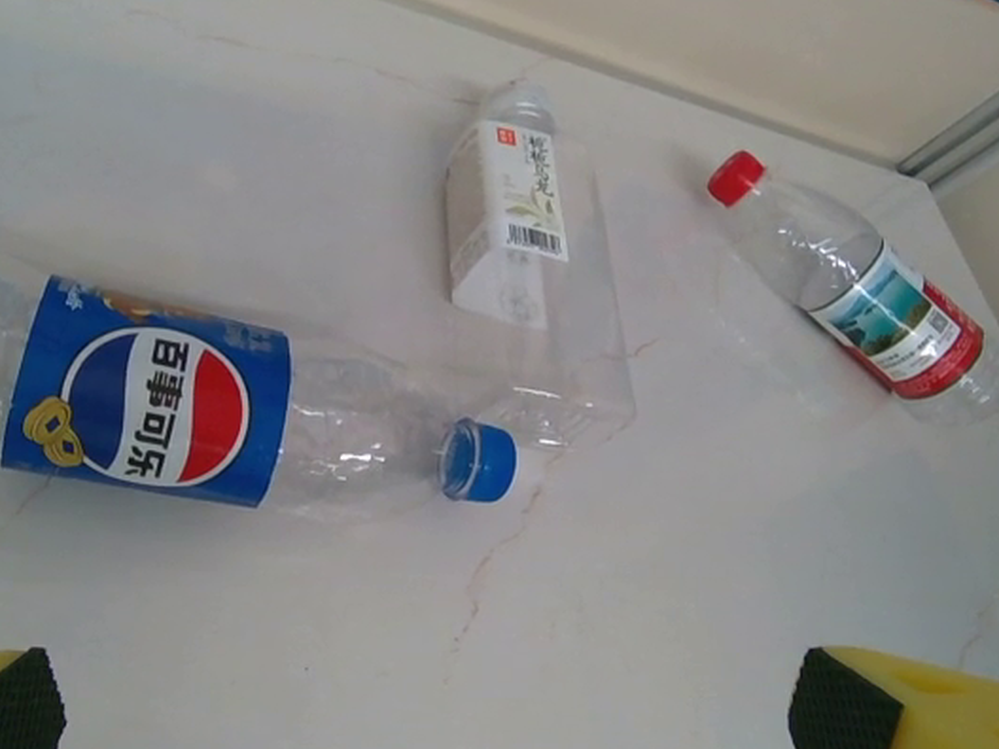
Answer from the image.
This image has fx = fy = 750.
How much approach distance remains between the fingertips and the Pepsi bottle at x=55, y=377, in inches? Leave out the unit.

4.7

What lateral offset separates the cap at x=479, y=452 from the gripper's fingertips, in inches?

right by 0.9

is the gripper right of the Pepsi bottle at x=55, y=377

Yep

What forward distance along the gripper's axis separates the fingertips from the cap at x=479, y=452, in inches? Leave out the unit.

6.7

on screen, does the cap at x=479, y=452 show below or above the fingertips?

Above

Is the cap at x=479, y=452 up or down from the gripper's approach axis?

down

